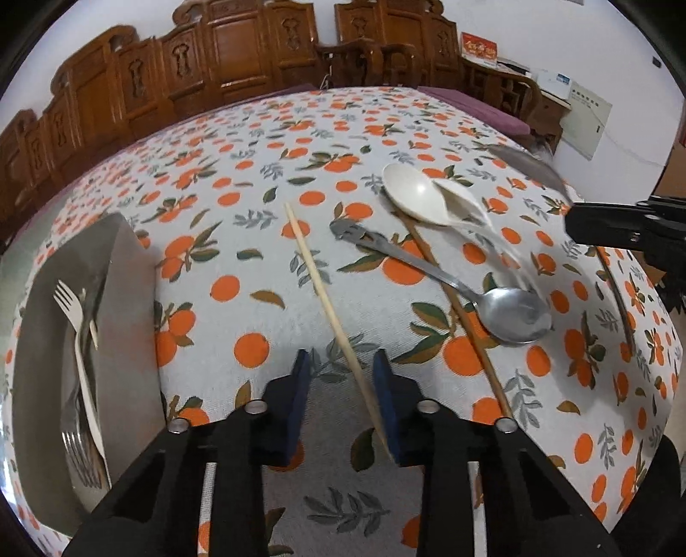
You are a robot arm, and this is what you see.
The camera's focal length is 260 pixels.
pixel <275, 127> z-depth: 33 centimetres.
depth at pixel <488, 258>: 18 centimetres.
distance from camera to pixel <151, 264>: 16 centimetres.
which farther pixel <229, 311> vs pixel <497, 256>: Pixel <497, 256>.
3D distance between pixel <298, 302> and pixel <497, 256>: 15 centimetres.
